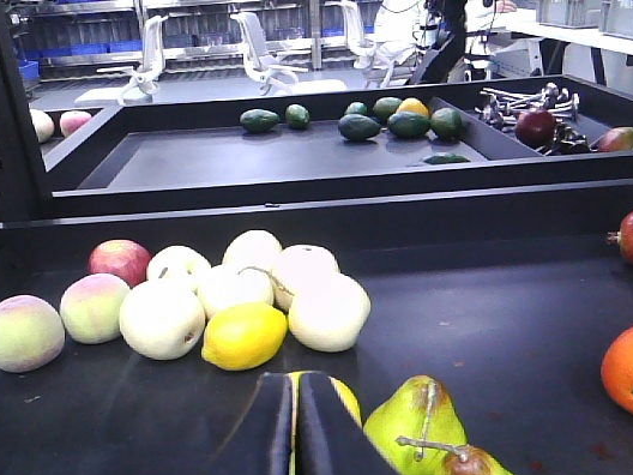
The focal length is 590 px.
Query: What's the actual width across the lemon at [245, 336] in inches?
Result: 3.3
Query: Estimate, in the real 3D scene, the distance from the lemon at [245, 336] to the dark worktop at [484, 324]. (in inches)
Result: 10.6
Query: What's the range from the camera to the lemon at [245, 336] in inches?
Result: 22.7
